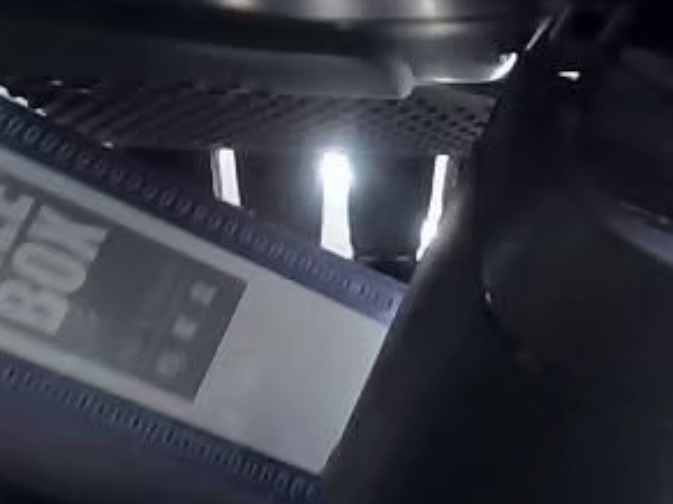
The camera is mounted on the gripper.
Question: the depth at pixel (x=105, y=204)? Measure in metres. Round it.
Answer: The camera is 0.09 metres from pixel (x=105, y=204).

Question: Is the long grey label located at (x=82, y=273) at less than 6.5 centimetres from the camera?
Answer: No

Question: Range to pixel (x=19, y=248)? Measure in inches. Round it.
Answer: The depth is 4 inches.

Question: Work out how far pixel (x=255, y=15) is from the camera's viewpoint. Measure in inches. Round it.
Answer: I'd estimate 2 inches.

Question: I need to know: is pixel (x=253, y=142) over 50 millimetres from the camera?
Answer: Yes

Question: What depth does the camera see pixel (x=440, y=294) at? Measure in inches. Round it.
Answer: The depth is 2 inches.

